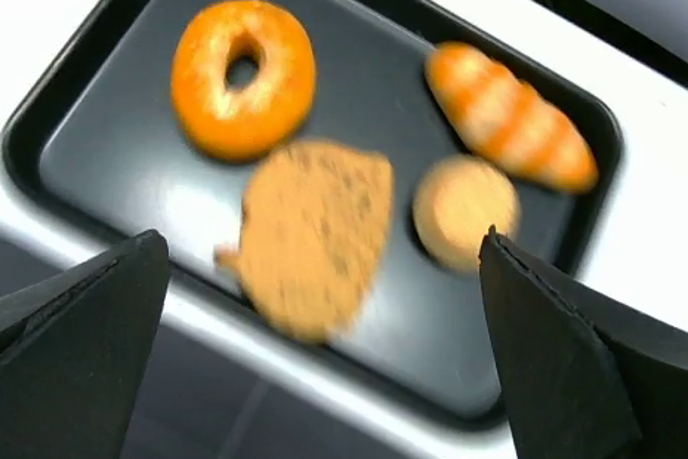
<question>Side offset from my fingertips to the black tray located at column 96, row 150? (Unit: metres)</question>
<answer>Maybe 0.15m left.</answer>
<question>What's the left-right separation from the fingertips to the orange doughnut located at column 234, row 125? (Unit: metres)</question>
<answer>Around 0.06m left.</answer>
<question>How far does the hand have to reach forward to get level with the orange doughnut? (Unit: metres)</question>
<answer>Something like 0.16m.</answer>
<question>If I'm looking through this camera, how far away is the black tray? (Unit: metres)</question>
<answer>It's about 0.35m away.</answer>
